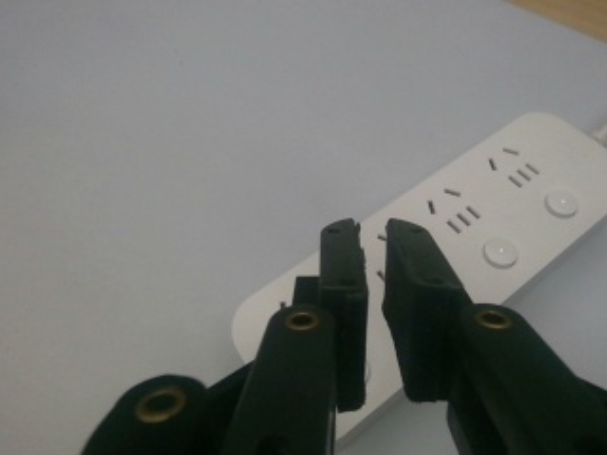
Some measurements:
is the power strip @ <513, 207> more distant from the lens than the spot at <2, 264>
Yes or no? no
how far away is the spot at <452, 103> from the camera in this shot
In inches, please. 10.7
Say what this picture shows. A dark two-fingered gripper is positioned over a white power strip on a plain pale surface.
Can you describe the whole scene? A white power strip with slotted outlets and round buttons lies diagonally on a plain, pale surface. The dark fingers of a gripper reach in from the bottom and cover part of it. A bit of a wood-colored surface shows in the top right corner.
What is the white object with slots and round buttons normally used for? It is normally used to plug in several electrical devices at once.
